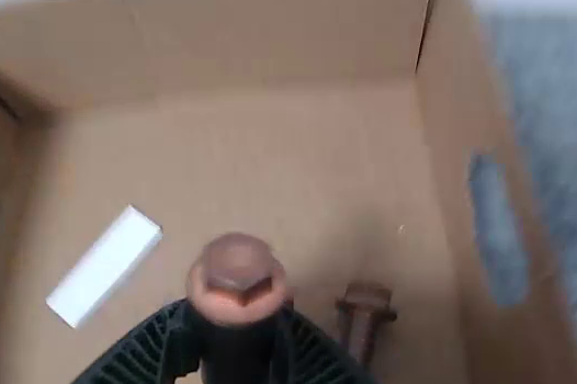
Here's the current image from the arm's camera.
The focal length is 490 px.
> If sunlight bounced off a mirror at the white slip and landed on the bolt at (235, 283), which way in the frame would the reflected light travel, right or left?
A: left
B: right
B
> Would a gripper moving from the white slip to the bolt at (235, 283) need to go leftward in the frame?
A: no
B: yes
A
